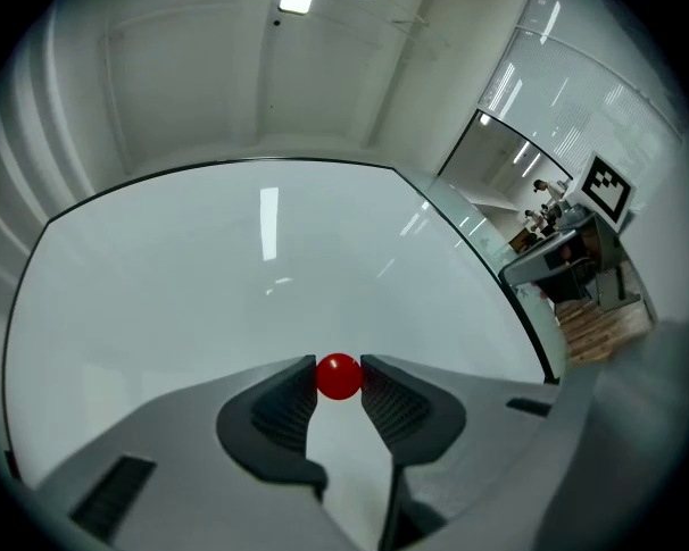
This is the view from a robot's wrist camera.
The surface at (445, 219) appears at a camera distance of 489 mm.
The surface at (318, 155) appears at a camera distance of 1611 mm.
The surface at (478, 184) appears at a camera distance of 2152 mm.
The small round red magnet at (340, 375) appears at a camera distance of 95 mm.
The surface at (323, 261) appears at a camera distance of 253 mm.
